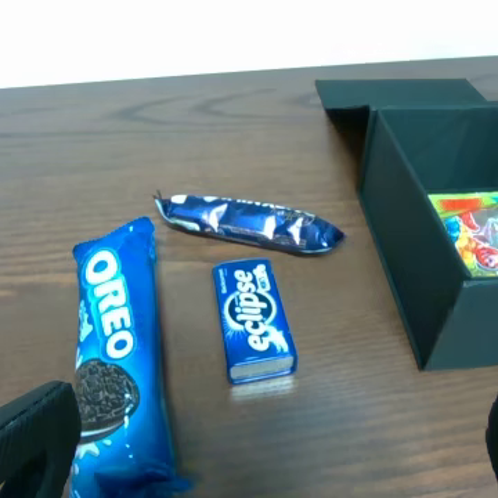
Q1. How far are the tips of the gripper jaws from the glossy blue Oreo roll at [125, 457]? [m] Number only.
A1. 0.124

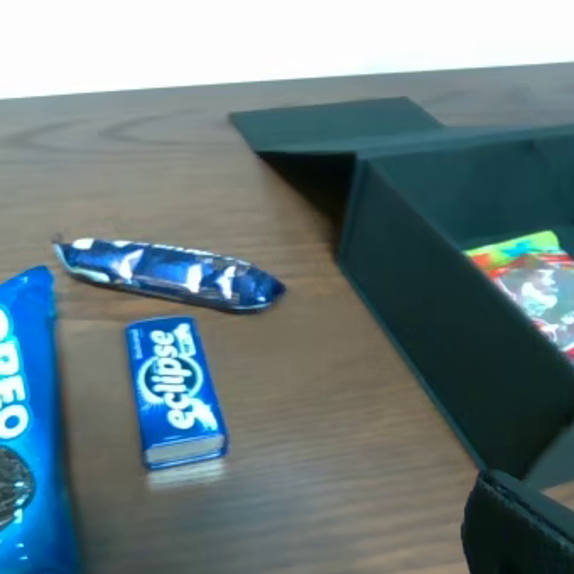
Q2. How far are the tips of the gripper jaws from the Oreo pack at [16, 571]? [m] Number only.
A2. 0.124

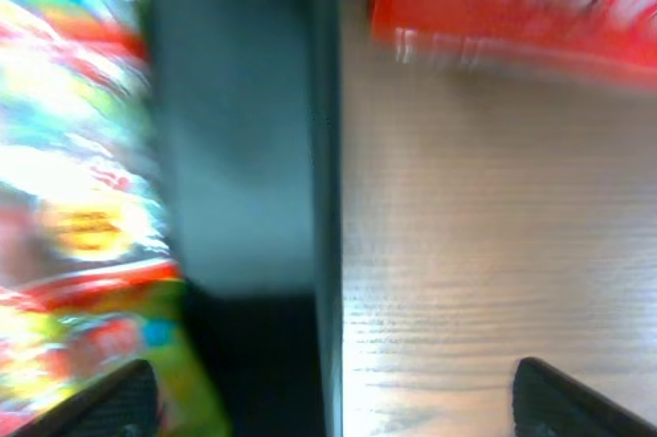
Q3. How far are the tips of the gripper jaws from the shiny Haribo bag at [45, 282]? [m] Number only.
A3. 0.096

